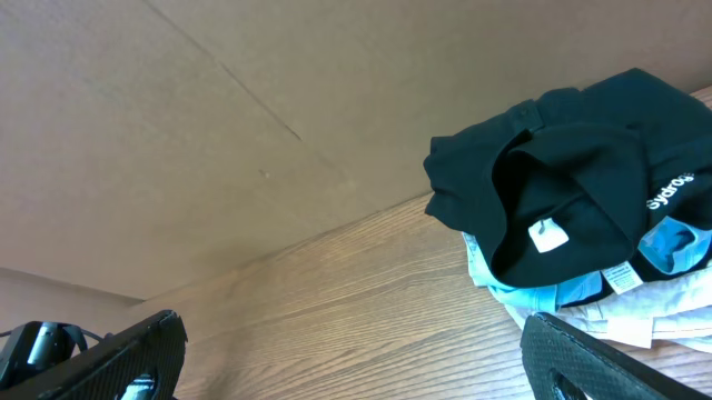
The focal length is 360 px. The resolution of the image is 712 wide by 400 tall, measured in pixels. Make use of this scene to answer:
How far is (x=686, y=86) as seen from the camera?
0.508 meters

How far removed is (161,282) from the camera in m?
0.952

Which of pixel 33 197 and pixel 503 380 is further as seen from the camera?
pixel 33 197

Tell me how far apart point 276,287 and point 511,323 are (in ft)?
1.584

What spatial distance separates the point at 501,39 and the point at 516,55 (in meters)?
0.036

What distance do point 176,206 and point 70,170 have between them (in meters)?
0.169

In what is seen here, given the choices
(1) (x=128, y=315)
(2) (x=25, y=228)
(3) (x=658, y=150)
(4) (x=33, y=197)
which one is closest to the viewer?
(3) (x=658, y=150)

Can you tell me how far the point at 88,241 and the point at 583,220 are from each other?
2.920ft

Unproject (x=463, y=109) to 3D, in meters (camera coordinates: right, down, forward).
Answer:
(0.159, -0.128, 0.518)

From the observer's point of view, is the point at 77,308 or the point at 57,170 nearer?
the point at 57,170

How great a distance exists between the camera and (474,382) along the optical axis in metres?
0.466

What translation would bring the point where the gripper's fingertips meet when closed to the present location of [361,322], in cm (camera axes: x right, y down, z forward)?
(1.4, 17.6, 51.6)

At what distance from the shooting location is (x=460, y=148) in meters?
0.409

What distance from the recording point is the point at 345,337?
614mm

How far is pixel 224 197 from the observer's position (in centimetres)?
65.9

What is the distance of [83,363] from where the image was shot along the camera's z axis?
0.063m

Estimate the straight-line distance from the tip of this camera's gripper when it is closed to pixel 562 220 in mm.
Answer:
296

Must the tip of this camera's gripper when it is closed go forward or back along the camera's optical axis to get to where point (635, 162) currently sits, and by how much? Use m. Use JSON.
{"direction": "forward", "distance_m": 0.184}

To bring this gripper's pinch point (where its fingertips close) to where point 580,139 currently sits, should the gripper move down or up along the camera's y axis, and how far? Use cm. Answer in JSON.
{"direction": "up", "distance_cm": 8.3}

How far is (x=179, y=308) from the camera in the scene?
94.8 cm

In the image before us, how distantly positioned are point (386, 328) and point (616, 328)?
310mm

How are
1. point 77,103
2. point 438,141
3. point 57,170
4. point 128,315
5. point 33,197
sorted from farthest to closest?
point 128,315 > point 33,197 > point 57,170 > point 77,103 > point 438,141

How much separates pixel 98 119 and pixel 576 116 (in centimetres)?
58.8

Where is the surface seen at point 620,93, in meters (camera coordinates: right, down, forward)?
(0.252, -0.098, 0.336)

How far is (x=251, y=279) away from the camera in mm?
842

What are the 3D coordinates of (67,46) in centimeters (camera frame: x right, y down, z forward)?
(-32.6, -17.4, 40.8)

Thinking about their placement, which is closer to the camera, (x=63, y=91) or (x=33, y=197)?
(x=63, y=91)
